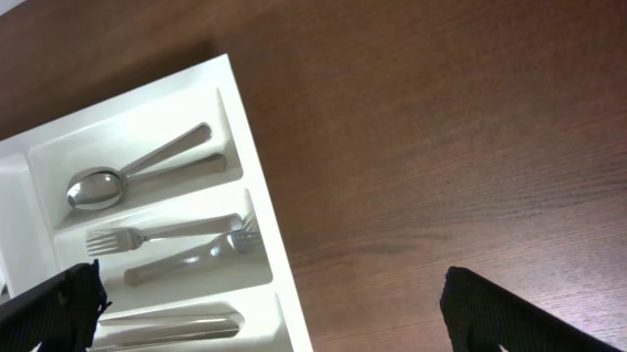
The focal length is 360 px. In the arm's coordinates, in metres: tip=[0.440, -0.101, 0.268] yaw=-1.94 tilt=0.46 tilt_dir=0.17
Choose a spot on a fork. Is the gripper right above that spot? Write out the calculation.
Fork: pixel (123, 239)
Going straight down, the gripper lands at: (339, 177)
Offset right in the picture: about -0.248 m
Offset up in the picture: about -0.080 m
Picture right, in the arm's axes = (cos(yaw), sin(yaw)) = (cos(-1.94), sin(-1.94)) = (-0.361, -0.933)
Picture up, in the arm's axes = (-sin(yaw), cos(yaw)) = (0.933, -0.361)
Move = offset right * picture right + offset up * picture up = -0.248 * (-0.361, -0.933) + (-0.080) * (0.933, -0.361) = (0.015, 0.260) m
New position = tip + move = (0.440, -0.101) + (0.015, 0.260) = (0.455, 0.159) m
Distance to move = sqrt(0.015^2 + 0.260^2) = 0.260 m
Lined up (within 0.02 m)? 0.260 >= 0.02, so no
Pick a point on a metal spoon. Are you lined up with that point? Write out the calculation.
Metal spoon: pixel (99, 184)
Going straight down, the gripper lands at: (339, 177)
Offset right in the picture: about -0.269 m
Offset up in the picture: about -0.014 m
Picture right, in the arm's axes = (cos(yaw), sin(yaw)) = (cos(-1.94), sin(-1.94)) = (-0.361, -0.933)
Picture up, in the arm's axes = (-sin(yaw), cos(yaw)) = (0.933, -0.361)
Move = offset right * picture right + offset up * picture up = -0.269 * (-0.361, -0.933) + (-0.014) * (0.933, -0.361) = (0.084, 0.256) m
New position = tip + move = (0.440, -0.101) + (0.084, 0.256) = (0.524, 0.155) m
Distance to move = sqrt(0.084^2 + 0.256^2) = 0.269 m
Lined up (within 0.02 m)? 0.269 >= 0.02, so no
